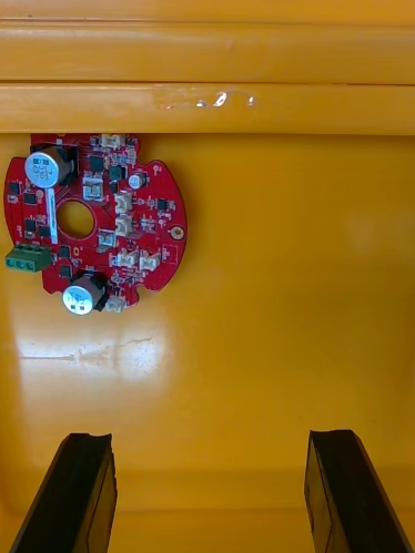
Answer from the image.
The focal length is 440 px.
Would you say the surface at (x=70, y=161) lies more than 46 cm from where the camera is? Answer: Nope
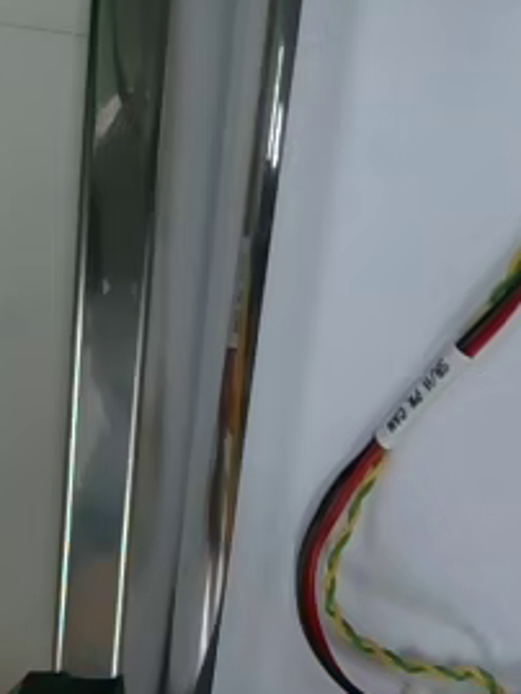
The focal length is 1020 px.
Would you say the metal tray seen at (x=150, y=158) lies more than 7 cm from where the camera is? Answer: Yep
